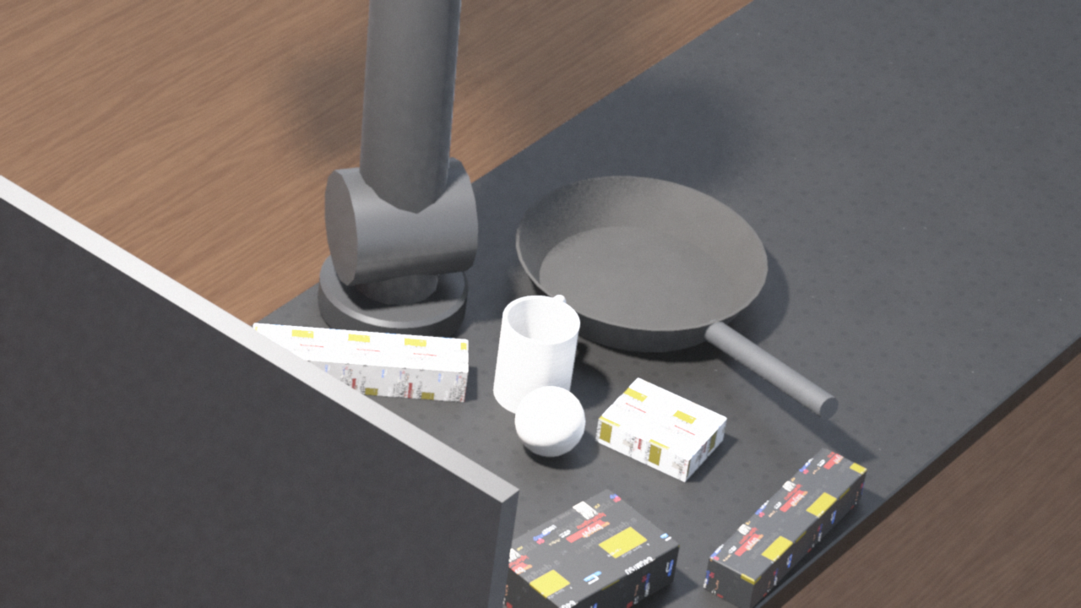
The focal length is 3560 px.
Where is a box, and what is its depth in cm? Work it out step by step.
Location: (784, 529)
Edges: (762, 506), (807, 551)
Apparent size = √((807 - 762)² + (551 - 506)²) = 64 px
Actual size ≈ 5.6 cm
Depth = focal length × actual size / apparent size = 3560 × 5.6 / 64 = 311.5 cm
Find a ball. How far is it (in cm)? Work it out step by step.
Location: (550, 421)
Edges: (534, 390), (565, 451)
Apparent size = √((565 - 534)² + (451 - 390)²) = 68 px
Actual size ≈ 6.1 cm
Depth = focal length × actual size / apparent size = 3560 × 6.1 / 68 = 319.4 cm
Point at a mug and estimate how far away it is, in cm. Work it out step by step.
Location: (535, 349)
Edges: (499, 349), (573, 359)
Apparent size = √((573 - 499)² + (359 - 349)²) = 75 px
Actual size ≈ 6.7 cm
Depth = focal length × actual size / apparent size = 3560 × 6.7 / 75 = 318.0 cm
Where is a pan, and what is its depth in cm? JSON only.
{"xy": [654, 271], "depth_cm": 341.0}
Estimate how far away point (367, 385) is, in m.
3.22
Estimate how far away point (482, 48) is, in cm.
521.1
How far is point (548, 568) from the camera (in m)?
3.00
